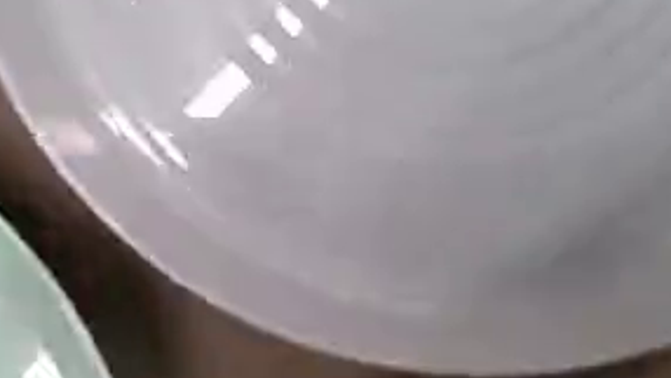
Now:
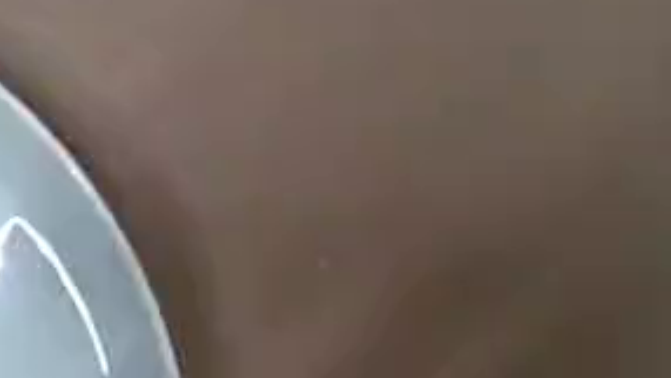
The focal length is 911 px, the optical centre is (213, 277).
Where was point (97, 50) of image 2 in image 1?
out of view
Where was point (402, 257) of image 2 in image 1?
out of view
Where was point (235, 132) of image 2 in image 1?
out of view
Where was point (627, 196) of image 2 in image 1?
out of view
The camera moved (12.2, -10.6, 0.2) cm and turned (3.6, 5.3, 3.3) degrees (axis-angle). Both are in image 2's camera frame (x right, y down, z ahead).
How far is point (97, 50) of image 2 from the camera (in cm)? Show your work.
In image 1: out of view, so can't triangulate
Depth ≈ 16.8 cm
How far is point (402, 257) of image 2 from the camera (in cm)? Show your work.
In image 1: out of view, so can't triangulate
Depth ≈ 16.9 cm
